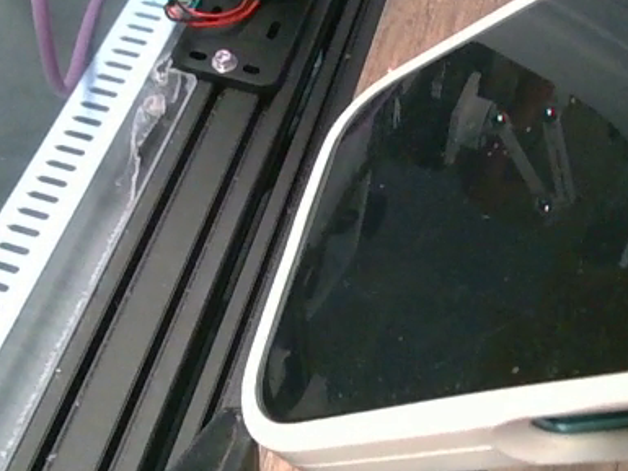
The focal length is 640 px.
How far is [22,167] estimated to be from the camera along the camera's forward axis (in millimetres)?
364

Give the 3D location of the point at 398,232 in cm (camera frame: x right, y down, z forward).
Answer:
(1.2, -0.1, 9.4)

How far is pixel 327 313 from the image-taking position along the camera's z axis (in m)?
0.09

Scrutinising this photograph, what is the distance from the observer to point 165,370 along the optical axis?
0.32m

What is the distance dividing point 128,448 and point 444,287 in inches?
10.40

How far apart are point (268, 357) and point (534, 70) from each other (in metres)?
0.06

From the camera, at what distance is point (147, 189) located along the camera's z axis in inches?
14.17

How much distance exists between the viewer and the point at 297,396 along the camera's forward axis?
3.38 inches

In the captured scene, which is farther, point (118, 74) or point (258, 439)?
point (118, 74)

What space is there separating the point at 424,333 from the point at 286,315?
2.9 cm

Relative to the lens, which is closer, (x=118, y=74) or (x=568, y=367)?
(x=568, y=367)

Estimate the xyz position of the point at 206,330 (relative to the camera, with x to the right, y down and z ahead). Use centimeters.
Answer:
(-5.6, 4.9, 33.2)

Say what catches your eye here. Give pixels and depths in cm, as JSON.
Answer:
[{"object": "phone", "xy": [581, 266], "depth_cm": 6.8}]

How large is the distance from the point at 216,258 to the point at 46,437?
11.9cm

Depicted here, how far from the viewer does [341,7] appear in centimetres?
43.0

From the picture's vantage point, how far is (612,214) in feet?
0.23

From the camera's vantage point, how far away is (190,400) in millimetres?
317
